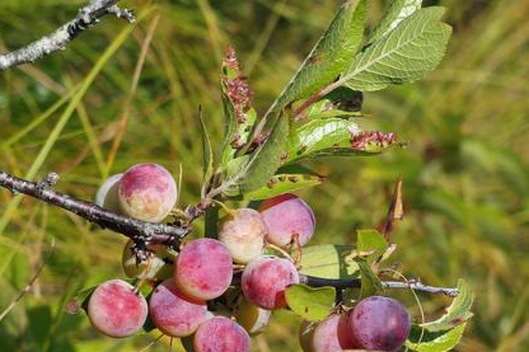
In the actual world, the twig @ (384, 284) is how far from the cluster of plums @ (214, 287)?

Around 66 mm.

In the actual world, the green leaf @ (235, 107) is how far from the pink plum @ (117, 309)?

Around 86 mm.

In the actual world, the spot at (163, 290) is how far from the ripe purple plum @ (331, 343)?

Around 62 mm.

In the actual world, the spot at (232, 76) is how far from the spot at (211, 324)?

Around 91 mm.

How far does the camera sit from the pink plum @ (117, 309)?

Close to 467 mm.

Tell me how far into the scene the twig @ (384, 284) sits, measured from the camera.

The camera is 480 mm from the twig @ (384, 284).

